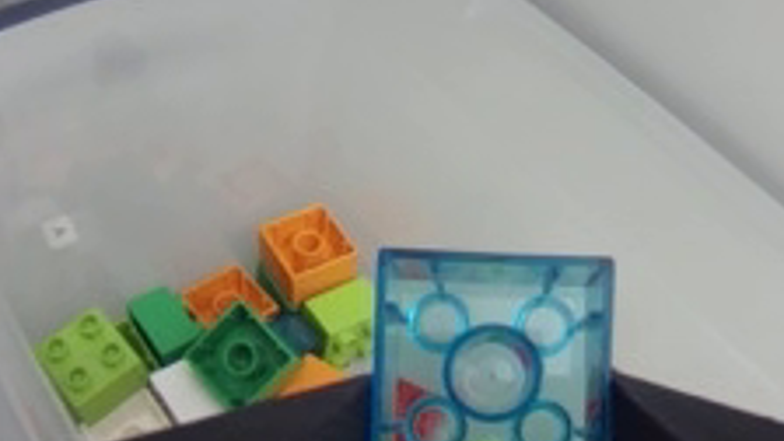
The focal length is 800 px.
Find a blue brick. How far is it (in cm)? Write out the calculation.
Pixel: (488, 372)
Endpoints: (374, 368), (611, 376)
Apparent span = sqrt((611 - 374)^2 + (376 - 368)^2) = 237 px
Real span: about 3.0 cm
Depth = focal length * real span / apparent span = 800 * 3.0 / 237 = 10.1 cm
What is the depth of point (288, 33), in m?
0.288
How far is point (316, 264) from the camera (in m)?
0.319
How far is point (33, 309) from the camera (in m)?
0.314
